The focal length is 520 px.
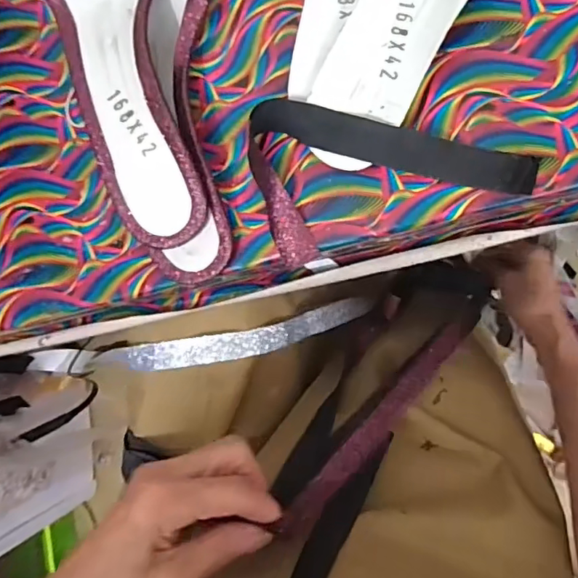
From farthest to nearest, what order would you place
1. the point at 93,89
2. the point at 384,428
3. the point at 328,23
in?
the point at 384,428 > the point at 93,89 > the point at 328,23

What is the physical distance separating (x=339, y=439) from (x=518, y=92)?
30.3 centimetres

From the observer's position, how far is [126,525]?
288mm

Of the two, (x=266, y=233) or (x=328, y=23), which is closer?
(x=328, y=23)

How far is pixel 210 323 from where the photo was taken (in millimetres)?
431

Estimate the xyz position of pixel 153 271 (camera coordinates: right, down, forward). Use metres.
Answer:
(-0.081, -0.013, 0.342)

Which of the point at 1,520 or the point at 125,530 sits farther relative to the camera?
the point at 1,520

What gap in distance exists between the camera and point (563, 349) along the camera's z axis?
42.5cm

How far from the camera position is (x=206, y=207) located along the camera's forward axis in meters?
0.32

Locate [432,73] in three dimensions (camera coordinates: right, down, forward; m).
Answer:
(0.085, -0.127, 0.287)

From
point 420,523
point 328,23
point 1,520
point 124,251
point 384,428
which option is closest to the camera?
point 328,23

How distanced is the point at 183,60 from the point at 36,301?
0.605ft

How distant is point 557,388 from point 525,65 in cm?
28.0

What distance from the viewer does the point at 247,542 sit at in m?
0.32

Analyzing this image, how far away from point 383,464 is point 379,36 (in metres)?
0.33

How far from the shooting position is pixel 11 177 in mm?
375

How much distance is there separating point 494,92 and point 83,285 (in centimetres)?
28.2

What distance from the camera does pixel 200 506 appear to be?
0.972ft

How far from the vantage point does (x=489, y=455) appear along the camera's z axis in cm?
42.8

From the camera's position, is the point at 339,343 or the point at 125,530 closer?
the point at 125,530

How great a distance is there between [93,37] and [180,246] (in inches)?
5.32

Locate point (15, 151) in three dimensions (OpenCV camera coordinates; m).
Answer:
(-0.180, -0.095, 0.378)

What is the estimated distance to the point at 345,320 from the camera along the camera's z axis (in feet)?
1.63
